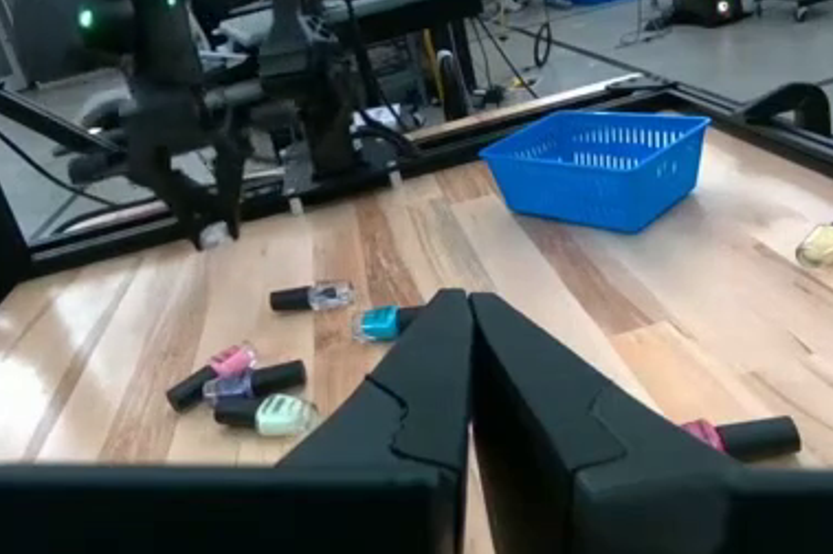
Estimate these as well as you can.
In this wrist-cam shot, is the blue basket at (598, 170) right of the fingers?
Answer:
Yes.
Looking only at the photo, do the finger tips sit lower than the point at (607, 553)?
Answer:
No.
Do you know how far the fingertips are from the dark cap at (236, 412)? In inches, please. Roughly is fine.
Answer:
I estimate 13 in.
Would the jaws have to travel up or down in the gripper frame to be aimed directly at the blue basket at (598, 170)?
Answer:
The gripper should go down.
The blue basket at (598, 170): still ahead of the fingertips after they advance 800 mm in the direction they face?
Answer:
No.
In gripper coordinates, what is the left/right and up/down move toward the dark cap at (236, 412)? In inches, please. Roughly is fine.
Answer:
You'd move 4 in to the left and 8 in down.
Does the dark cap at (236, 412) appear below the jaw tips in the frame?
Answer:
Yes.
